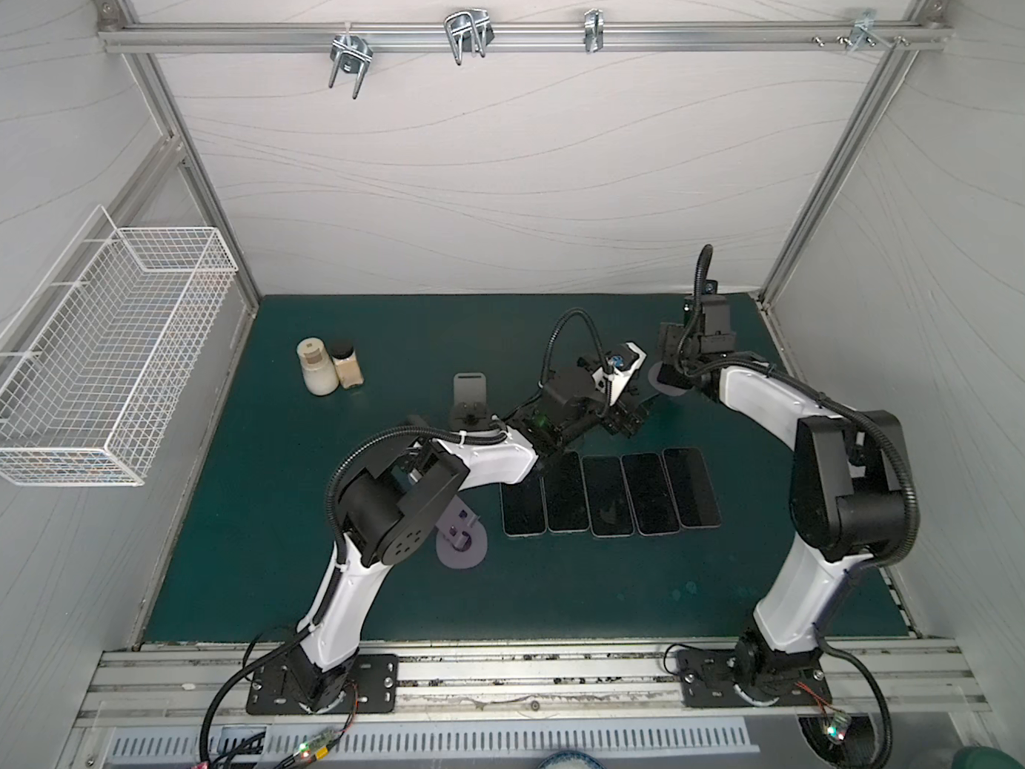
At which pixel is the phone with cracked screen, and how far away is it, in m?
(646, 477), 0.946 m
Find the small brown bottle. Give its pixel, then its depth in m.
(345, 357), 1.013 m
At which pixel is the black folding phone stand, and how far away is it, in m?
(560, 392), 0.721 m
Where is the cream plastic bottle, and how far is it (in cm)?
(321, 377), 105.1 cm
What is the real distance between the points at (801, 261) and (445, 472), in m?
1.00
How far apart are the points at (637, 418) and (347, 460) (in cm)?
47.1
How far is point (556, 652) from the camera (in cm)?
78.7
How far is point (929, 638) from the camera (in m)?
0.83
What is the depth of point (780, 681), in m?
0.69
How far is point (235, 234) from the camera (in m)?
1.13
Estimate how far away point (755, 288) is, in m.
1.29
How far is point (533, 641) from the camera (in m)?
0.80
